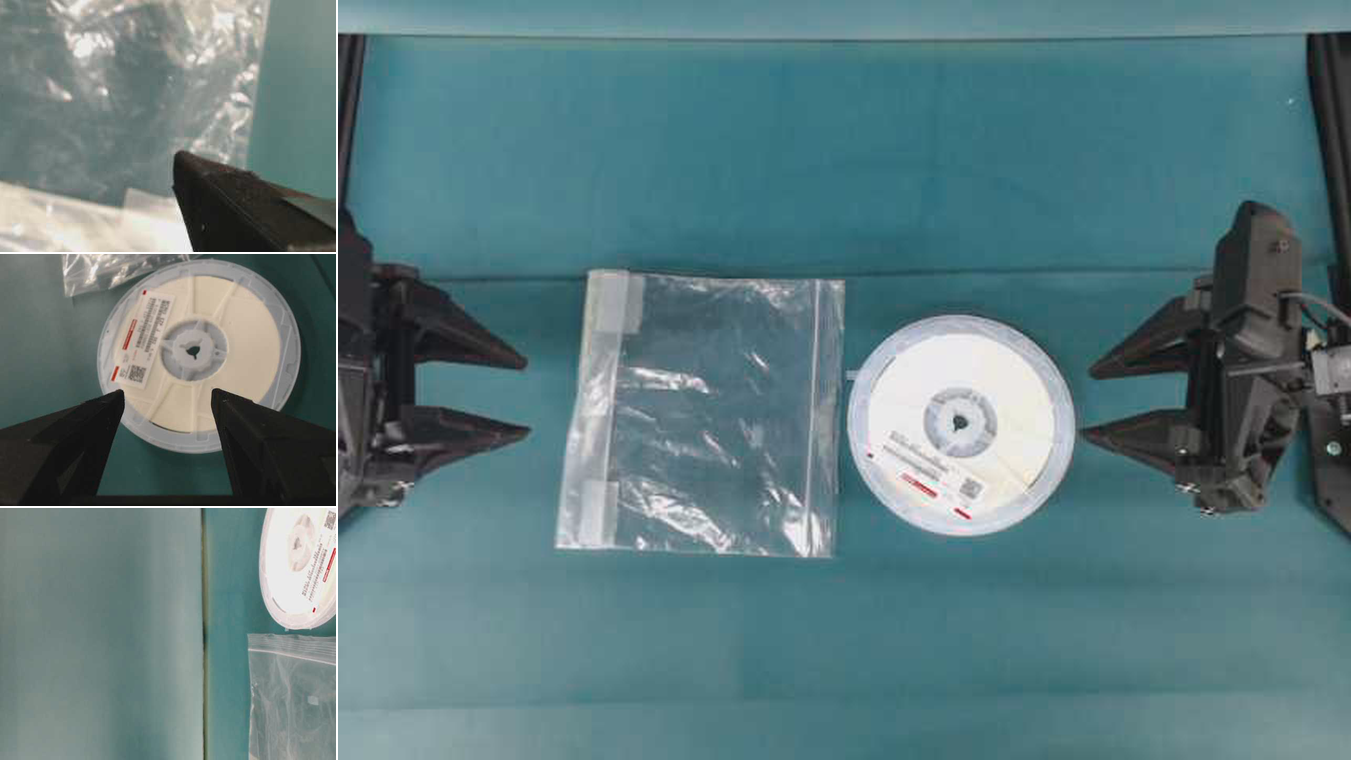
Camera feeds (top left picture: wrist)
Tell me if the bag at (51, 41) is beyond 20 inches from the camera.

No

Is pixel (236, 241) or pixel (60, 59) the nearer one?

Pixel (236, 241)

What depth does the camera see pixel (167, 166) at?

Roughly 11.6 inches

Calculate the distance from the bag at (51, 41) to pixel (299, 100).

Roughly 4.7 inches

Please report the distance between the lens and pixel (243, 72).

Roughly 12.7 inches

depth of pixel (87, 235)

Roughly 10.7 inches

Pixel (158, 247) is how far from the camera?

Roughly 11.0 inches

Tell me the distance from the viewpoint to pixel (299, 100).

Roughly 12.8 inches

